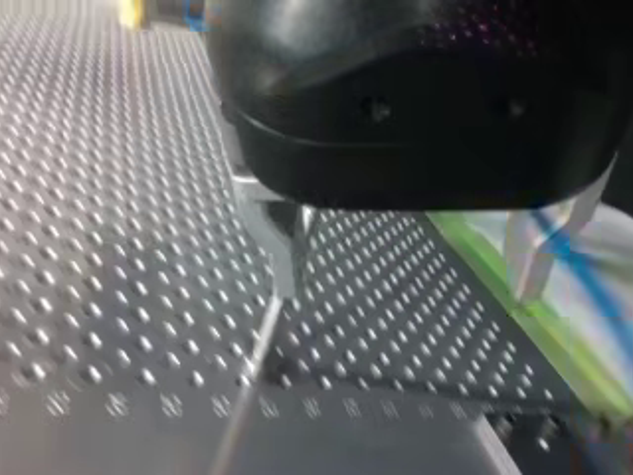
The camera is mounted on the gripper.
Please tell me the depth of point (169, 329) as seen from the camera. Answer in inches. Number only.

11.0

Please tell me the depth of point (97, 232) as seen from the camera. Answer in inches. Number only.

12.9

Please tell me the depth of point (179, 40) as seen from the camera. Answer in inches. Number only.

28.7

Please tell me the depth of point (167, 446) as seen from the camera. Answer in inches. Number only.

8.8

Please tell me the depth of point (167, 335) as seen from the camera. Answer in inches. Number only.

10.8

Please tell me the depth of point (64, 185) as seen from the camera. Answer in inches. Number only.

14.1

